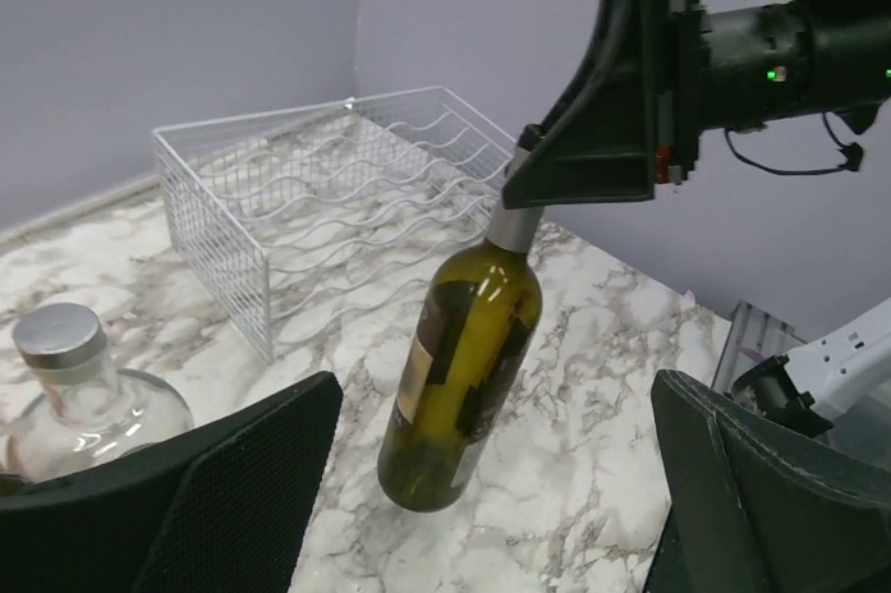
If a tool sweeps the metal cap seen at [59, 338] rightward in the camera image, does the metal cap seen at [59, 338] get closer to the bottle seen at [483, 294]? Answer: Yes.
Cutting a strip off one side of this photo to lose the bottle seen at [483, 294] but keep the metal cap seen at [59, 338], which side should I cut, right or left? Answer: Right.
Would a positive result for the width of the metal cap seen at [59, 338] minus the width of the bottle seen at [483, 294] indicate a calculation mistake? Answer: Yes.
